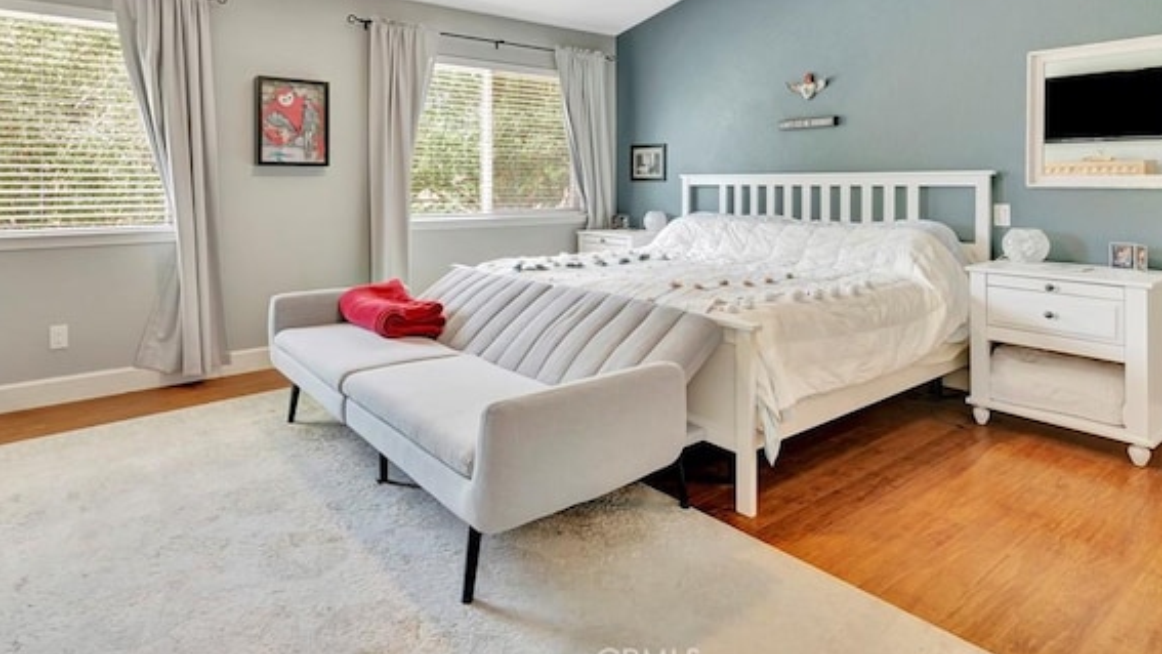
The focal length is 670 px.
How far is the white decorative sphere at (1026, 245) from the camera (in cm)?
334.7
